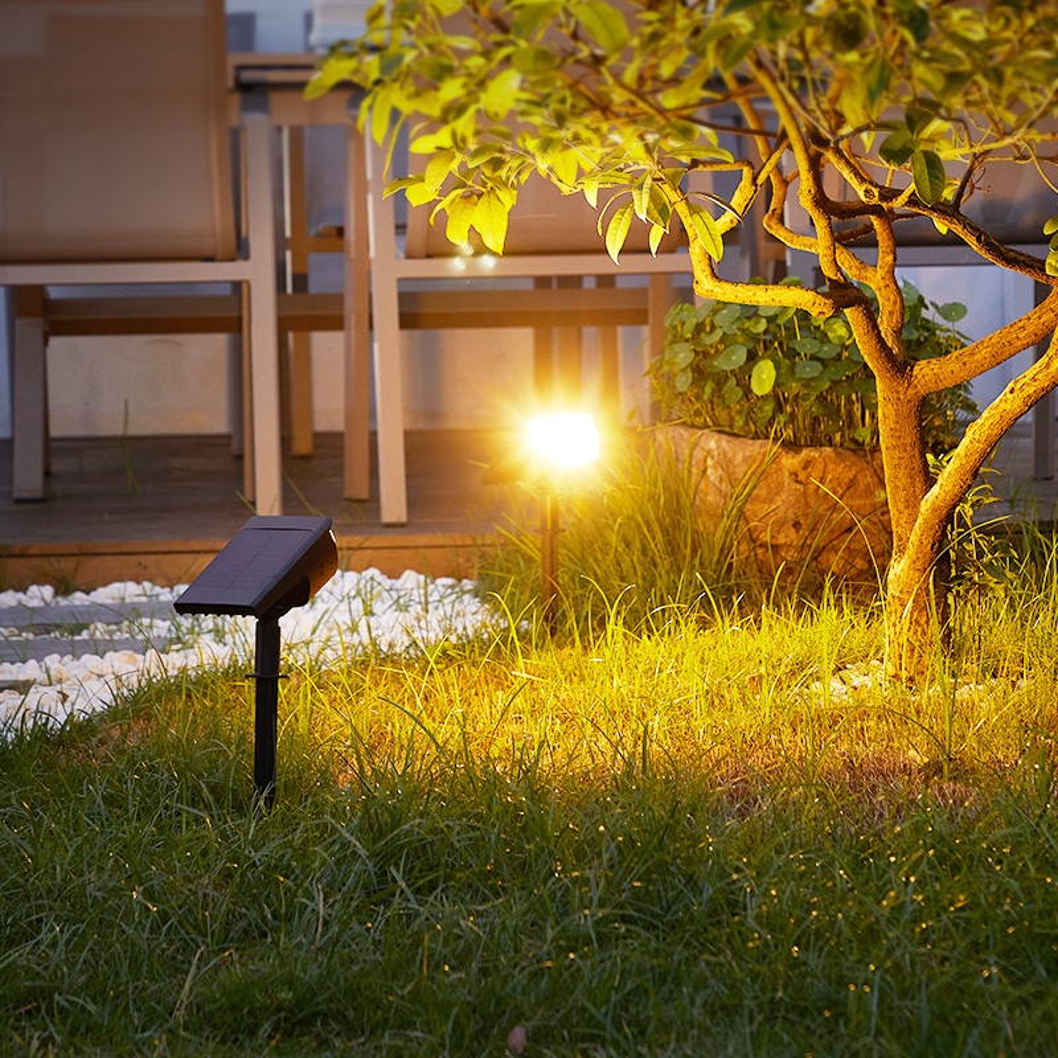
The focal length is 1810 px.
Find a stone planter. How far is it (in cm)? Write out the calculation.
Position in the image: (790, 501)
Opposite edges: (655, 441), (890, 549)
Span in pixels = sqrt((890 - 655)^2 + (549 - 441)^2) = 259 px
Actual span ≈ 36.8 cm
Distance = focal length * actual span / span in pixels = 1810 * 36.8 / 259 = 257.2 cm
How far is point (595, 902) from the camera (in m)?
1.791
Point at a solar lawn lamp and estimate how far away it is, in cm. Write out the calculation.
Position in the image: (266, 595)
Opposite edges: (261, 802), (271, 516)
Span in pixels = sqrt((271 - 261)^2 + (802 - 516)^2) = 286 px
Actual span ≈ 31.3 cm
Distance = focal length * actual span / span in pixels = 1810 * 31.3 / 286 = 198.1 cm
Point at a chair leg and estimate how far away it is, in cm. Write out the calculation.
Position in the image: (262, 312)
Opposite edges: (254, 110), (270, 511)
Span in pixels = sqrt((270 - 254)^2 + (511 - 110)^2) = 401 px
Actual span ≈ 65.7 cm
Distance = focal length * actual span / span in pixels = 1810 * 65.7 / 401 = 296.6 cm
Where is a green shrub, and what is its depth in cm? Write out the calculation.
Position in the image: (794, 372)
Opposite edges: (651, 366), (966, 388)
Span in pixels = sqrt((966 - 651)^2 + (388 - 366)^2) = 316 px
Actual span ≈ 46.1 cm
Distance = focal length * actual span / span in pixels = 1810 * 46.1 / 316 = 264.1 cm
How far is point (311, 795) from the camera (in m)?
2.009
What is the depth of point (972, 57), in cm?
160.2
